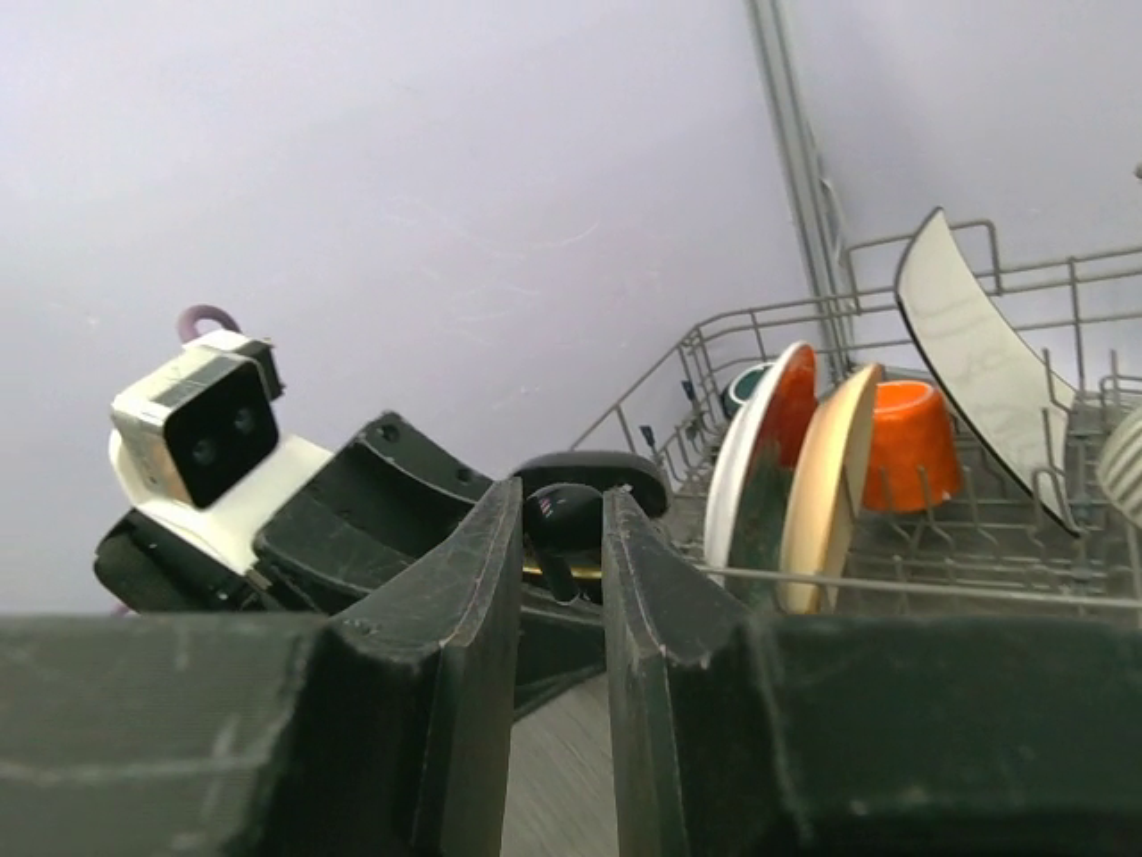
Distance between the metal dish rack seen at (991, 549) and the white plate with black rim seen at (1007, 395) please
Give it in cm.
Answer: Measured in 3D, the distance from the metal dish rack seen at (991, 549) to the white plate with black rim seen at (1007, 395) is 11.6cm.
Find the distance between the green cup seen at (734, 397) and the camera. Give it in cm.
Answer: The range from the camera to the green cup seen at (734, 397) is 67.9cm.
